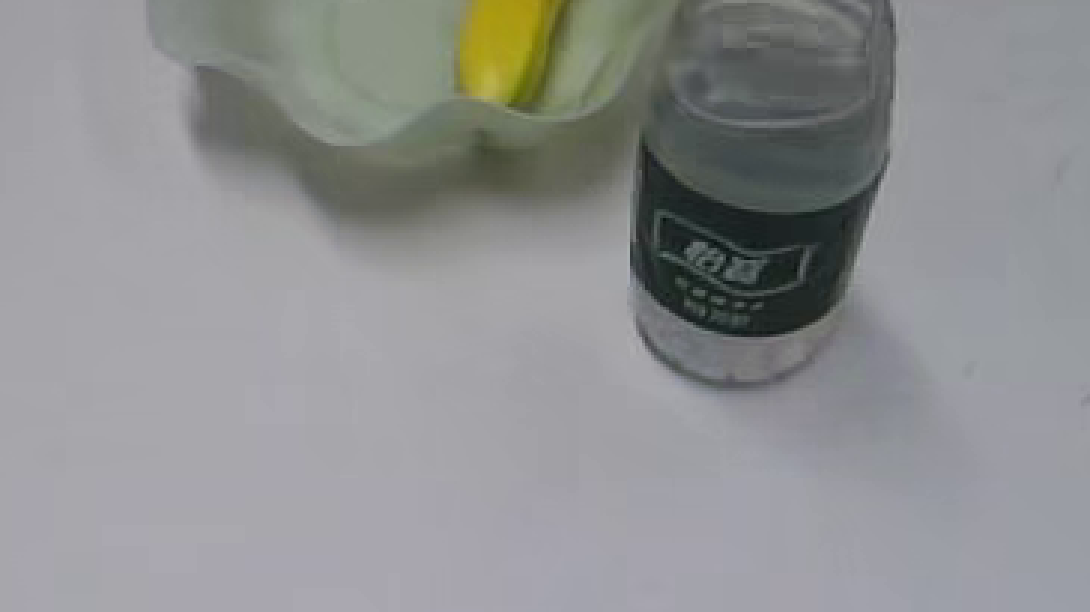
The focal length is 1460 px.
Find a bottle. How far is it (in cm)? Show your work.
Pixel: (765, 159)
Endpoints: (664, 56), (892, 119)
Span in the image = sqrt((892 - 664)^2 + (119 - 56)^2) = 237 px
Actual span: about 5.9 cm
Distance from the camera = focal length * actual span / span in the image = 1460 * 5.9 / 237 = 36.3 cm
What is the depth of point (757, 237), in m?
0.39
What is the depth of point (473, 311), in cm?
45.9
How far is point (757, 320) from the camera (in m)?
0.41
